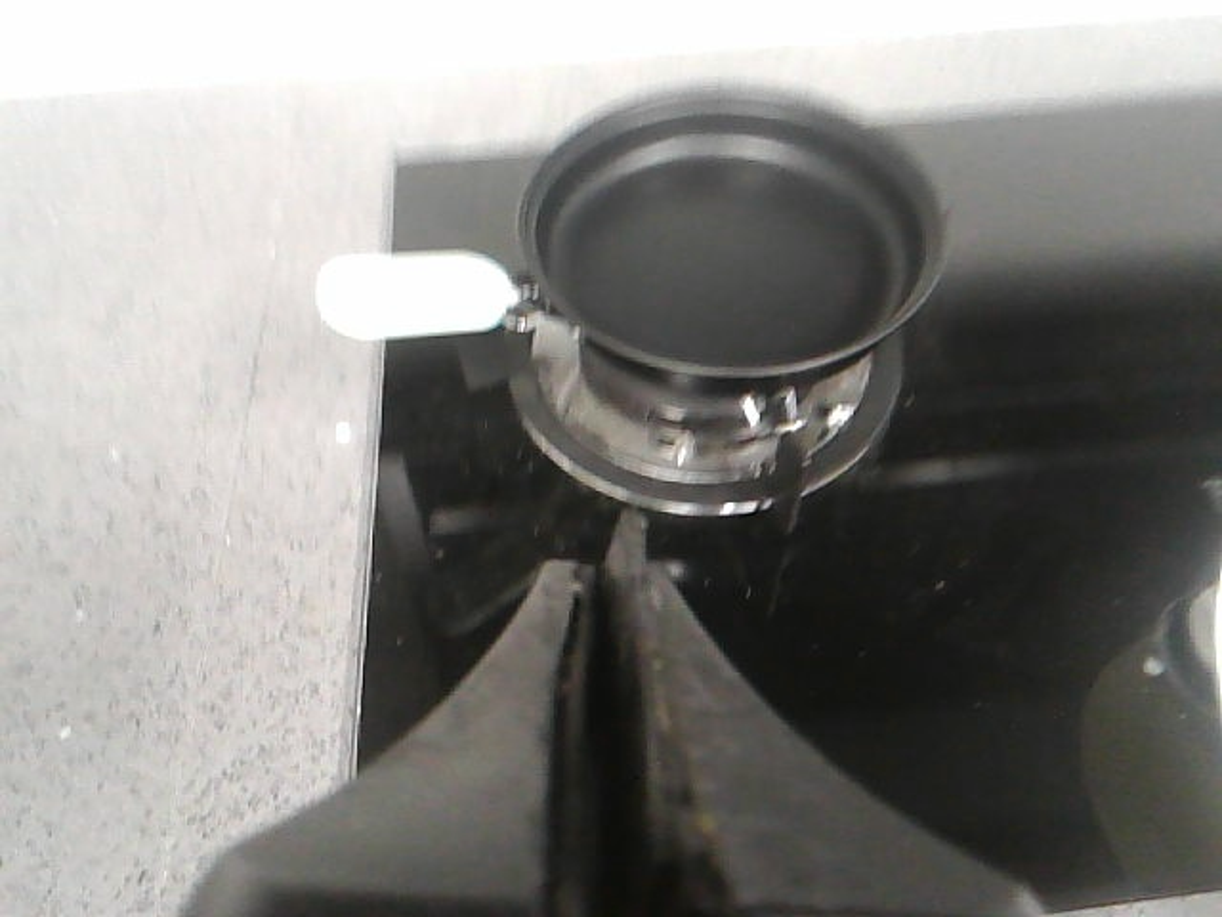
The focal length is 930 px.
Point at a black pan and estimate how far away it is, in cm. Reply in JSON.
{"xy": [722, 237], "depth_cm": 41.6}
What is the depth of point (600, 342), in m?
0.33
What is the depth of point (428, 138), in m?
0.57
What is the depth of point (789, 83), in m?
0.60
